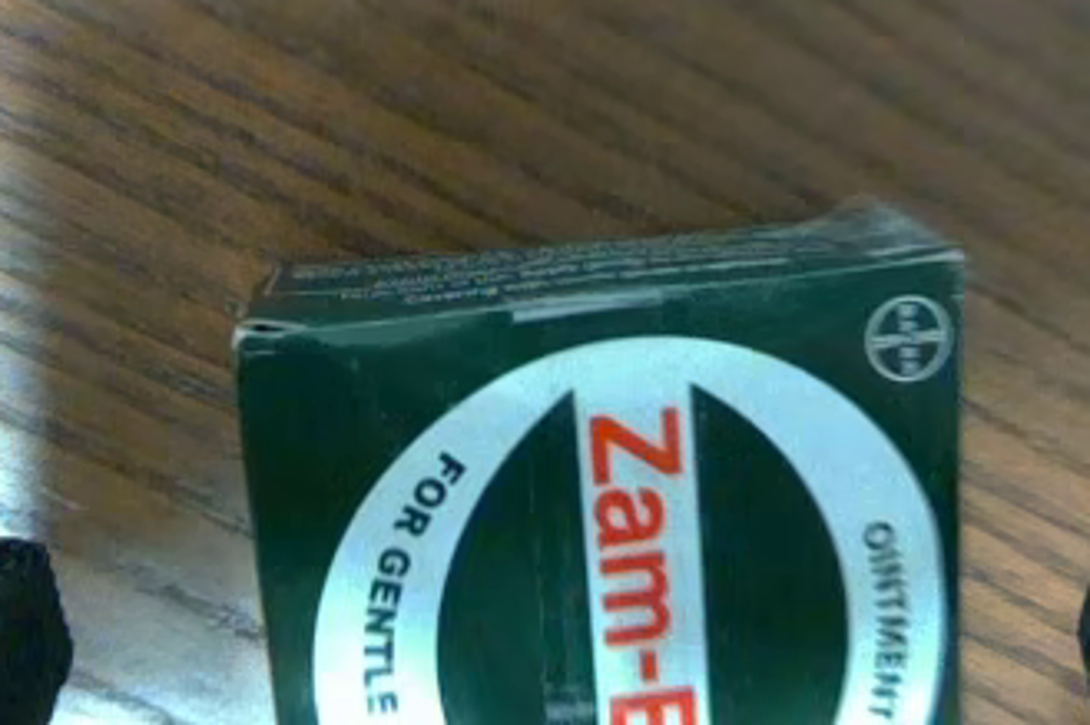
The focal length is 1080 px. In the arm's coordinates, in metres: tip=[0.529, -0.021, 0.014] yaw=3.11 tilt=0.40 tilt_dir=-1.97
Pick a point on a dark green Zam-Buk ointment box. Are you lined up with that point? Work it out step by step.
Dark green Zam-Buk ointment box: at (601, 445)
Where the gripper would land: (539, 591)
Error right in the picture ≈ 0.005 m
Error up in the picture ≈ 0.015 m
Picture right, in the arm's axes = (cos(yaw), sin(yaw)) = (cos(3.11), sin(3.11)) = (-1.000, 0.032)
Picture up, in the arm's axes = (-sin(yaw), cos(yaw)) = (-0.032, -1.000)
Move = error right · picture right + error up · picture up = 0.005 · (-1.000, 0.032) + 0.015 · (-0.032, -1.000) = (-0.005, -0.015) m
New position = tip + move = (0.529, -0.021) + (-0.005, -0.015) = (0.524, -0.036) m
Distance to move = √((-0.005)² + (-0.015)²) = 0.016 m
Lined up (within 0.02 m)? 0.016 < 0.02, so yes
